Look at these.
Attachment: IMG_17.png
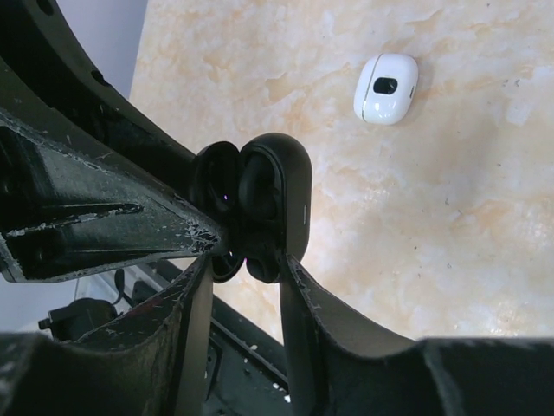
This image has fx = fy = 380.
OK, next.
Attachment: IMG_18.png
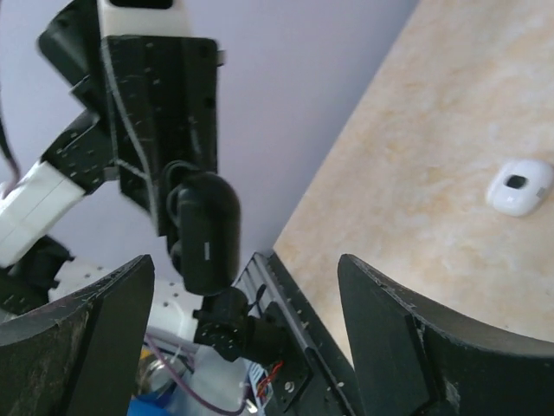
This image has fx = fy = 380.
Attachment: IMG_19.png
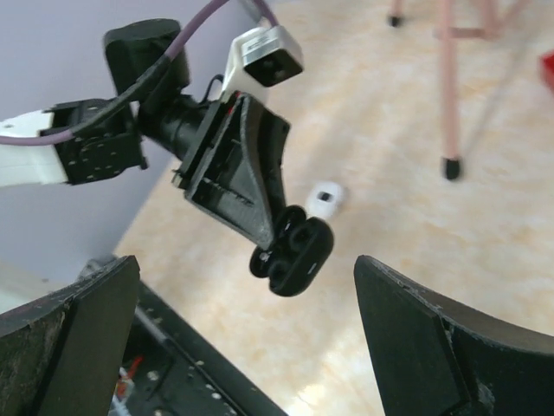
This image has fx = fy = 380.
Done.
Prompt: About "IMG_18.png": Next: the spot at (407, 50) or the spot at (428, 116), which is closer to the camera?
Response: the spot at (428, 116)

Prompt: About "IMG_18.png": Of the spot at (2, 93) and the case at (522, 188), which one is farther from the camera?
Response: the spot at (2, 93)

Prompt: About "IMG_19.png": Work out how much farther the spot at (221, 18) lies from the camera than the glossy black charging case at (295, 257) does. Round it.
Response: 0.62 metres

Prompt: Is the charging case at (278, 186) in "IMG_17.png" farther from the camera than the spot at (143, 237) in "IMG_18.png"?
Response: no

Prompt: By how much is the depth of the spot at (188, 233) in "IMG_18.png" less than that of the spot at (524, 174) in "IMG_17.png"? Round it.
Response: 0.08 metres

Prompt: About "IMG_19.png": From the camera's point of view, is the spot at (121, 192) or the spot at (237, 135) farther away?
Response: the spot at (121, 192)

